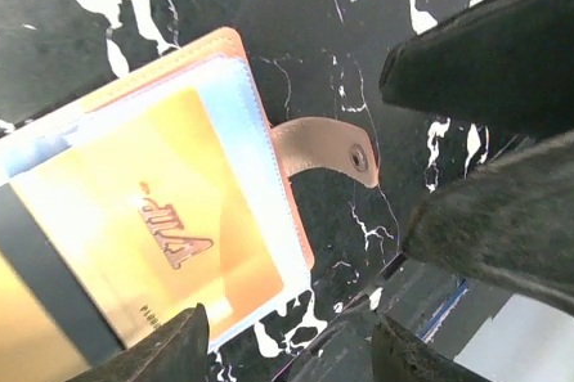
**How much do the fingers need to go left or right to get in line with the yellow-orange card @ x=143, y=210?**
Left by 4.6 centimeters.

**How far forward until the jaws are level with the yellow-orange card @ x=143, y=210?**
Roughly 3.2 centimeters.

